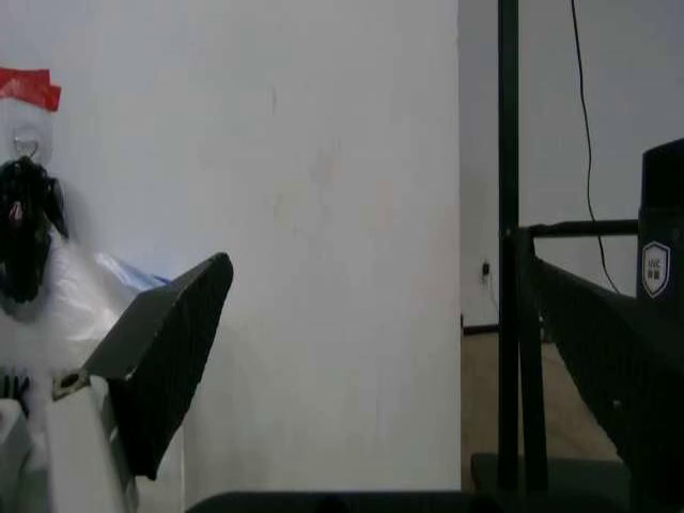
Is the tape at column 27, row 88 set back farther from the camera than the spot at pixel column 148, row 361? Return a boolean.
true

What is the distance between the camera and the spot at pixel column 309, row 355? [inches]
approx. 17.2 in

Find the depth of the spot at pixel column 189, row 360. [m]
approx. 0.093 m

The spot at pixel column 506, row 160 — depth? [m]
approx. 0.834 m

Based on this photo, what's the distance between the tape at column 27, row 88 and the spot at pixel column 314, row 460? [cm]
approx. 45.1 cm

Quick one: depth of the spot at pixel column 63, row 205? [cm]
approx. 36.5 cm

